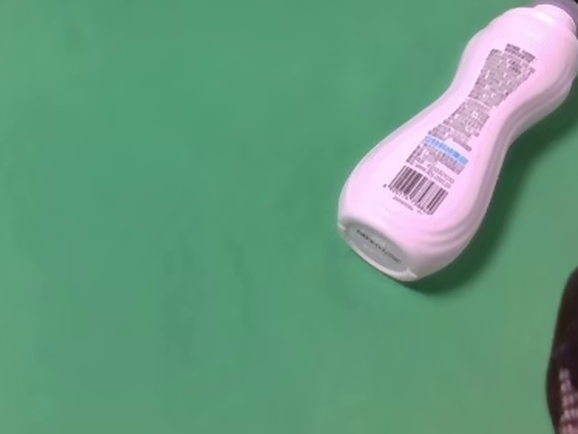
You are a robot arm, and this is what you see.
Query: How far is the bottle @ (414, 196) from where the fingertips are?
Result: 0.231m
